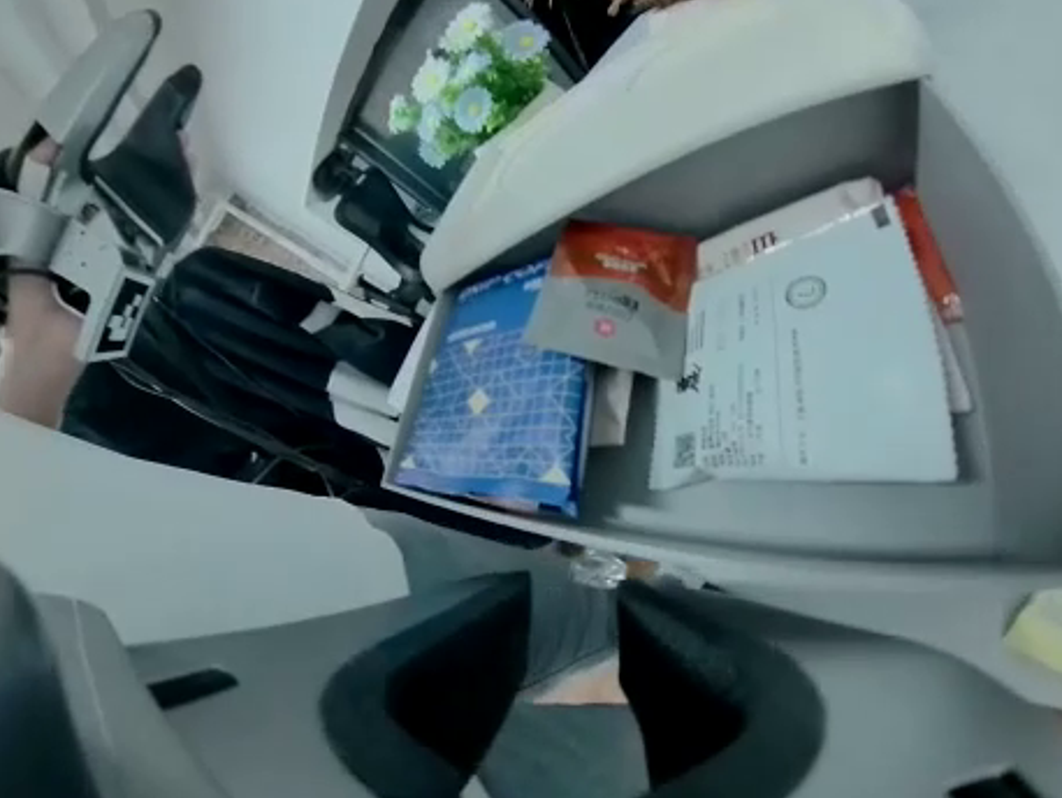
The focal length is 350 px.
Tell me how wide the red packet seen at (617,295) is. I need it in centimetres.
5.6 centimetres.
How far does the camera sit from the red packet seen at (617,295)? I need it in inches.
5.0 inches.
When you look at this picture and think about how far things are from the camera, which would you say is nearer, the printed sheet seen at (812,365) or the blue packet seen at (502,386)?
The printed sheet.
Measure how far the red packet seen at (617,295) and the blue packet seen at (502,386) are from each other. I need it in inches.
2.4 inches.
